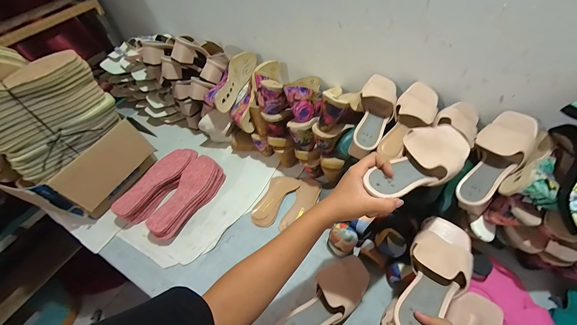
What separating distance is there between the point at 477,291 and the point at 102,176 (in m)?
0.99

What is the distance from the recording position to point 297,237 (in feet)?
1.15

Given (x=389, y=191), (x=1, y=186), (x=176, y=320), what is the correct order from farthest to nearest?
(x=1, y=186) → (x=389, y=191) → (x=176, y=320)

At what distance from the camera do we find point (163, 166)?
726mm

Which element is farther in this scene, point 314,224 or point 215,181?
point 215,181

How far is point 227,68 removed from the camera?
2.523ft

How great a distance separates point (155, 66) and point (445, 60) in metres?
0.78

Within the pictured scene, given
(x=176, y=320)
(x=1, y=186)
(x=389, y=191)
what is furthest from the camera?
(x=1, y=186)

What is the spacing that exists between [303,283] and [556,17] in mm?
683

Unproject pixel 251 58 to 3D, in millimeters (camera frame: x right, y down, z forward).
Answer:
(-115, -326, 786)

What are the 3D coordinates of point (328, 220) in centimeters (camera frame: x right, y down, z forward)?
(5.6, 8.1, 35.1)

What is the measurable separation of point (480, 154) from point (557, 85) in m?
0.17

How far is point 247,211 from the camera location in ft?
2.23

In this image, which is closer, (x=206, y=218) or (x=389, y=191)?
(x=389, y=191)

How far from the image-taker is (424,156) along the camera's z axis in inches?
15.55

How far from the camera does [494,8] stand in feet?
1.54

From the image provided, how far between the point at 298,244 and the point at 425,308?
20.8 cm

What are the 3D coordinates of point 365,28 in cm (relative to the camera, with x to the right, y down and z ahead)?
(17.8, -31.0, 58.1)

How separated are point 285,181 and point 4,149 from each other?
0.61 metres

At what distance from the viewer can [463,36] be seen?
0.51 m

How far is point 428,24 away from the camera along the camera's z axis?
0.53 meters

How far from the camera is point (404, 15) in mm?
535
